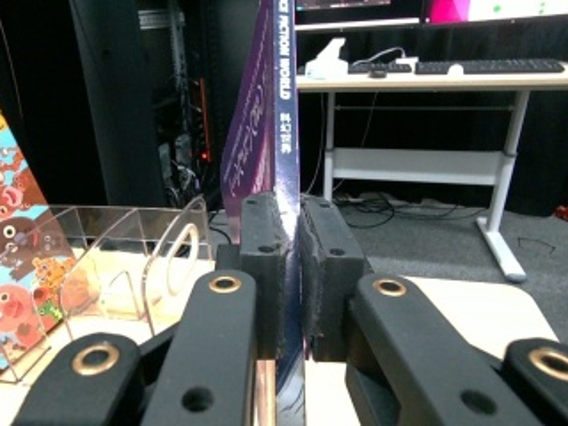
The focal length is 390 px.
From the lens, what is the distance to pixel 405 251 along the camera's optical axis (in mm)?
1730

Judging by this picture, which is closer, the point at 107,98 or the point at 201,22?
the point at 107,98

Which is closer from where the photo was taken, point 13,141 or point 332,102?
point 13,141

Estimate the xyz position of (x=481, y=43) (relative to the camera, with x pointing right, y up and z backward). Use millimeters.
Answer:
(824, 711, -1676)

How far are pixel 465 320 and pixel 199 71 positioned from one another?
5.885ft

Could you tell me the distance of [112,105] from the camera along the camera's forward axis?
1412 millimetres

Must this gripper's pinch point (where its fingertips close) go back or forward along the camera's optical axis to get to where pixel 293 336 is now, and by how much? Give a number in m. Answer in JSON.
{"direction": "back", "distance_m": 0.024}

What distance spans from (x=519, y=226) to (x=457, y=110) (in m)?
0.643

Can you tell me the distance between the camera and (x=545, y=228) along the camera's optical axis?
6.196ft

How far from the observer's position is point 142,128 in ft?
4.764

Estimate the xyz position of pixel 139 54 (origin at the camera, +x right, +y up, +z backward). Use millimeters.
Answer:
(-520, 571, -1342)

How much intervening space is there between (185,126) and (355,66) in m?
0.938

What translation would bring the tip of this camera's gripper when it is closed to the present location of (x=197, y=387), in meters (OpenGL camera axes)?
(-0.010, -0.015, 0.066)

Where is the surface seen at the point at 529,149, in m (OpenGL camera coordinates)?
(1.127, 0.291, -1.863)

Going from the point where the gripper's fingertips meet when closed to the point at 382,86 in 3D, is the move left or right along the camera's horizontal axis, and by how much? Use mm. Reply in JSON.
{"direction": "right", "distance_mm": 316}

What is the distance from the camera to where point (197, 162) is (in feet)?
6.694

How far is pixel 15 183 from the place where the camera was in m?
0.380

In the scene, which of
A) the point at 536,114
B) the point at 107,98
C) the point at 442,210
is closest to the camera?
the point at 107,98

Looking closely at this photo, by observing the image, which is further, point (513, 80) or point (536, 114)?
point (536, 114)

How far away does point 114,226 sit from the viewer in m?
0.411

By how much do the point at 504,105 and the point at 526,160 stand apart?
0.366 m

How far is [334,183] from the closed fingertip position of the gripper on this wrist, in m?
1.890

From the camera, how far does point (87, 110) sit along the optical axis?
1282mm

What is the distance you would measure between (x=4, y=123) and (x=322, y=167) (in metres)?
1.697

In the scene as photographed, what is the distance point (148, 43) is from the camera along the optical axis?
66.29 inches

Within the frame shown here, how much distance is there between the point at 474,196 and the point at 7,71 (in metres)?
2.111

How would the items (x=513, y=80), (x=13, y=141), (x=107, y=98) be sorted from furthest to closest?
(x=107, y=98) > (x=513, y=80) > (x=13, y=141)
